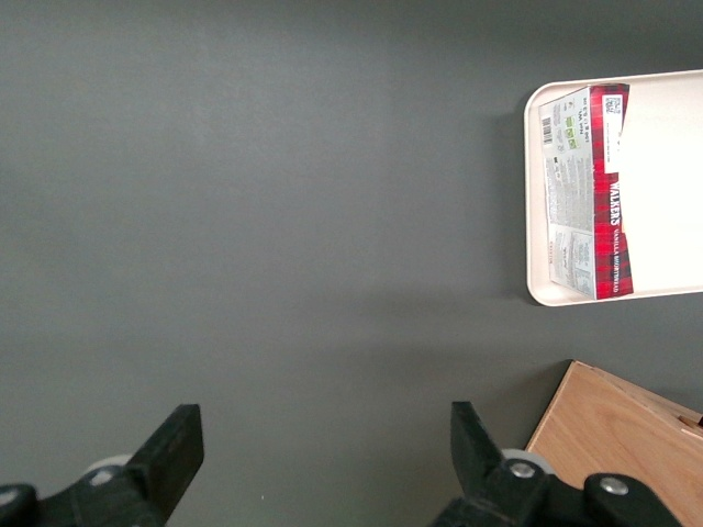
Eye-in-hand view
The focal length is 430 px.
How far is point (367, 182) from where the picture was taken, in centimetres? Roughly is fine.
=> 51
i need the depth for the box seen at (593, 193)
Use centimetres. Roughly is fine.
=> 42
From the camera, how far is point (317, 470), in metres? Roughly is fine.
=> 0.57
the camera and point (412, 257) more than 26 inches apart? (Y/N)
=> N
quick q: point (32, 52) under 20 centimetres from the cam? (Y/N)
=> N
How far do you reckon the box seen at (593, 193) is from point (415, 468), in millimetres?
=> 408
